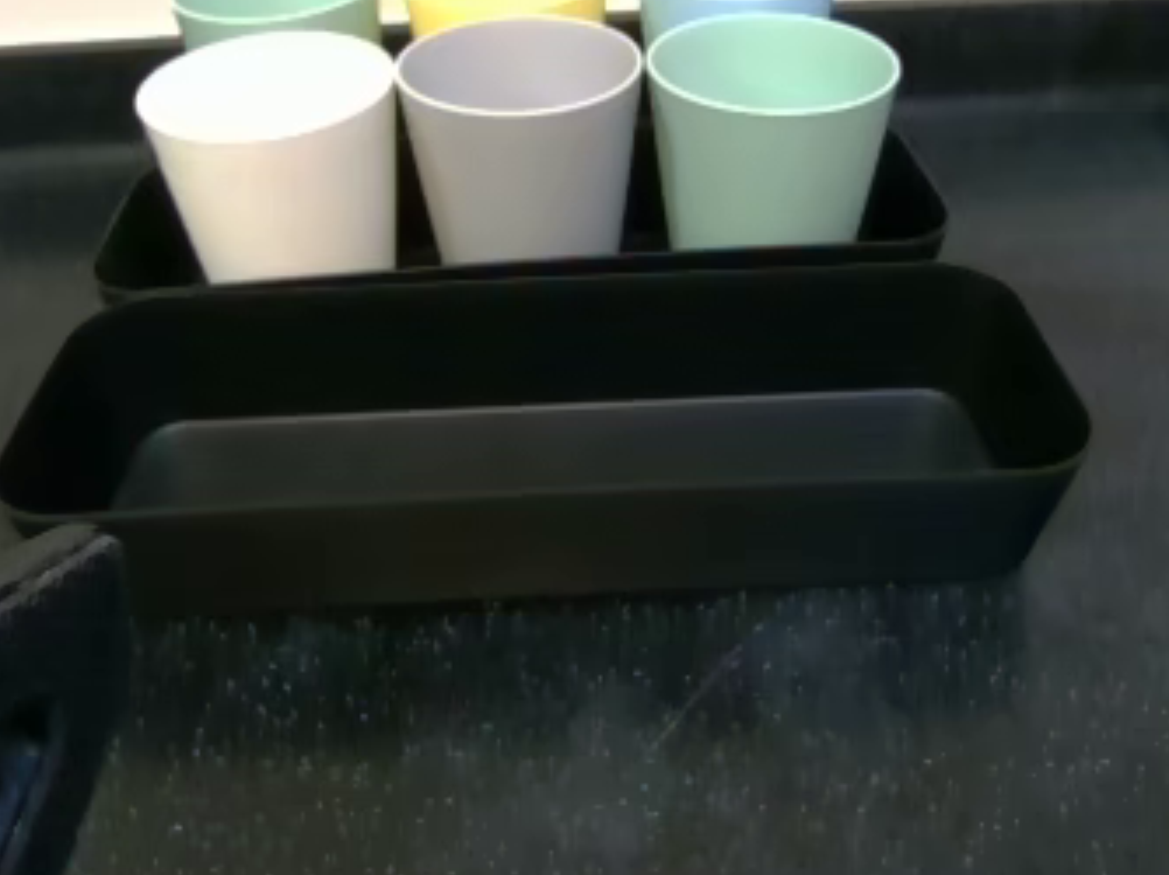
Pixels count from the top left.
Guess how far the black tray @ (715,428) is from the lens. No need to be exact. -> 13 inches
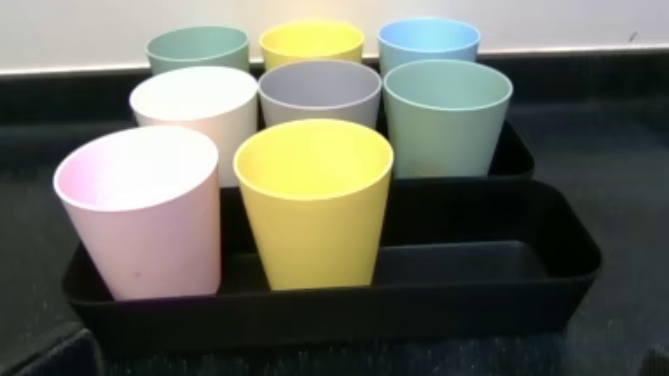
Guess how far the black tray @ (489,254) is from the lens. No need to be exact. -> 14 inches
